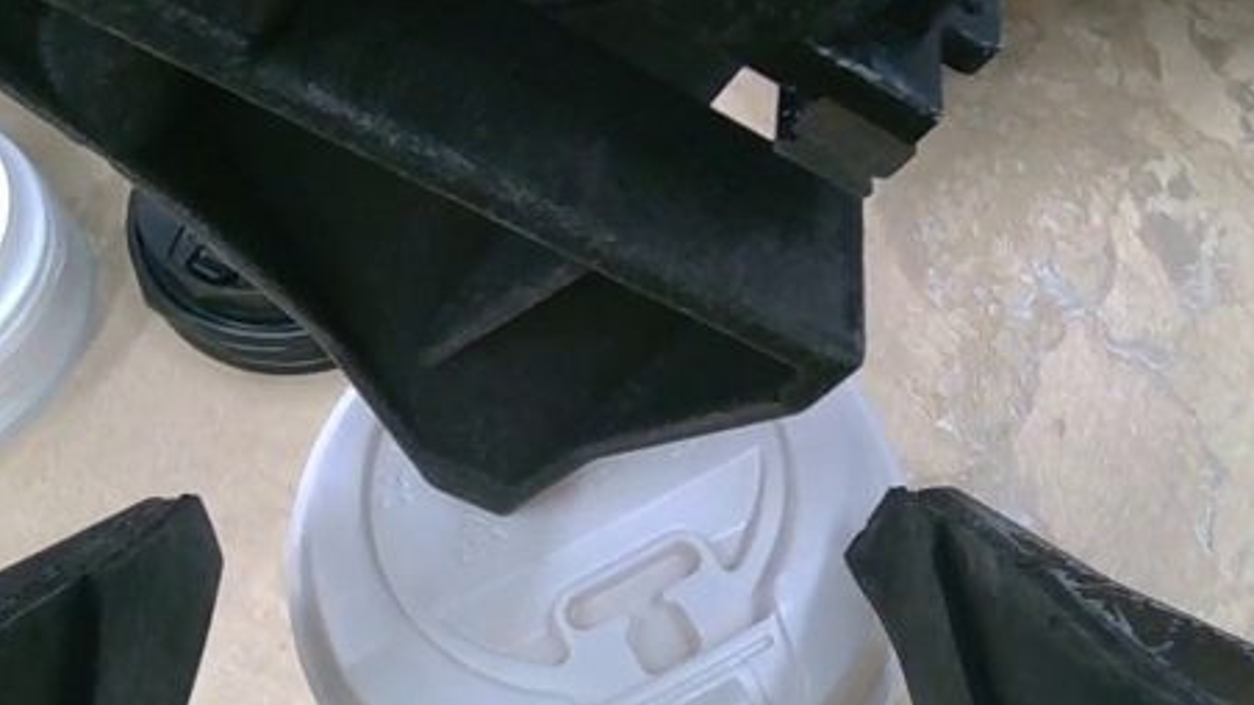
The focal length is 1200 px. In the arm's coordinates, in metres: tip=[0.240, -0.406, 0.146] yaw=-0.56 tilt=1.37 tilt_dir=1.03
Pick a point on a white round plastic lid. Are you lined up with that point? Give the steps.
White round plastic lid: pixel (600, 670)
Where the gripper would land if lowered straight down: (552, 521)
Gap right in the image ≈ 0.006 m
Gap up in the image ≈ -0.017 m
Image right, in the arm's axes = (cos(yaw), sin(yaw)) = (cos(-0.56), sin(-0.56)) = (0.847, -0.531)
Image up, in the arm's axes = (-sin(yaw), cos(yaw)) = (0.531, 0.847)
Move = gap right * image right + gap up * image up = 0.006 * (0.847, -0.531) + (-0.017) * (0.531, 0.847) = (-0.004, -0.018) m
Target = tip + move = (0.240, -0.406) + (-0.004, -0.018) = (0.236, -0.424) m
Length of the move = sqrt((-0.004)^2 + (-0.018)^2) = 0.018 m
Lined up (within 0.02 m)? 0.018 < 0.02, so yes
